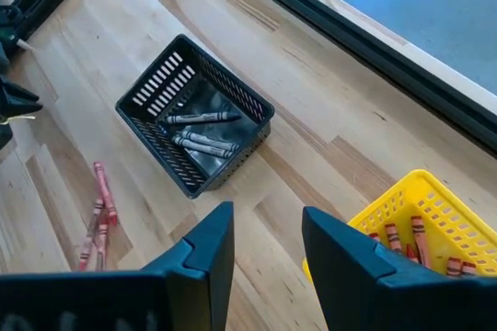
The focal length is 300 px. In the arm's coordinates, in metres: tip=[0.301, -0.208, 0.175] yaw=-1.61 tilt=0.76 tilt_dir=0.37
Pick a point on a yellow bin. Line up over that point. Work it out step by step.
Yellow bin: at (464, 239)
Going straight down, the gripper lands at: (330, 245)
Gap right in the image: about 0.099 m
Gap up in the image: about 0.000 m
Image right, in the arm's axes = (cos(yaw), sin(yaw)) = (cos(-1.61), sin(-1.61)) = (-0.039, -0.999)
Image up, in the arm's axes = (-sin(yaw), cos(yaw)) = (0.999, -0.039)
Move = gap right * image right + gap up * image up = 0.099 * (-0.039, -0.999) + 0.000 * (0.999, -0.039) = (-0.004, -0.099) m
Target = tip + move = (0.301, -0.208) + (-0.004, -0.099) = (0.297, -0.307) m
Length of the move = sqrt((-0.004)^2 + (-0.099)^2) = 0.099 m
Lined up to begin with (within 0.02 m)? 0.099 >= 0.02, so no
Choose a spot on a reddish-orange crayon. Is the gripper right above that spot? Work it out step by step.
Reddish-orange crayon: at (454, 263)
Going straight down, the gripper lands at: (330, 245)
Gap right in the image: about 0.093 m
Gap up in the image: about -0.016 m
Image right, in the arm's axes = (cos(yaw), sin(yaw)) = (cos(-1.61), sin(-1.61)) = (-0.039, -0.999)
Image up, in the arm's axes = (-sin(yaw), cos(yaw)) = (0.999, -0.039)
Move = gap right * image right + gap up * image up = 0.093 * (-0.039, -0.999) + (-0.016) * (0.999, -0.039) = (-0.020, -0.092) m
Target = tip + move = (0.301, -0.208) + (-0.020, -0.092) = (0.281, -0.300) m
Length of the move = sqrt((-0.020)^2 + (-0.092)^2) = 0.094 m
Lined up (within 0.02 m)? 0.094 >= 0.02, so no
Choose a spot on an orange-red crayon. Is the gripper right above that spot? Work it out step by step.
Orange-red crayon: at (419, 230)
Going straight down, the gripper lands at: (330, 245)
Gap right in the image: about 0.072 m
Gap up in the image: about 0.010 m
Image right, in the arm's axes = (cos(yaw), sin(yaw)) = (cos(-1.61), sin(-1.61)) = (-0.039, -0.999)
Image up, in the arm's axes = (-sin(yaw), cos(yaw)) = (0.999, -0.039)
Move = gap right * image right + gap up * image up = 0.072 * (-0.039, -0.999) + 0.010 * (0.999, -0.039) = (0.007, -0.072) m
Target = tip + move = (0.301, -0.208) + (0.007, -0.072) = (0.308, -0.280) m
Length of the move = sqrt(0.007^2 + (-0.072)^2) = 0.072 m
Lined up (within 0.02 m)? 0.072 >= 0.02, so no
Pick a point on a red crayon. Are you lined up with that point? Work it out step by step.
Red crayon: at (99, 171)
Going straight down, the gripper lands at: (330, 245)
Gap right in the image: about -0.281 m
Gap up in the image: about 0.098 m
Image right, in the arm's axes = (cos(yaw), sin(yaw)) = (cos(-1.61), sin(-1.61)) = (-0.039, -0.999)
Image up, in the arm's axes = (-sin(yaw), cos(yaw)) = (0.999, -0.039)
Move = gap right * image right + gap up * image up = -0.281 * (-0.039, -0.999) + 0.098 * (0.999, -0.039) = (0.109, 0.277) m
Target = tip + move = (0.301, -0.208) + (0.109, 0.277) = (0.410, 0.069) m
Length of the move = sqrt(0.109^2 + 0.277^2) = 0.298 m
Lined up (within 0.02 m)? 0.298 >= 0.02, so no
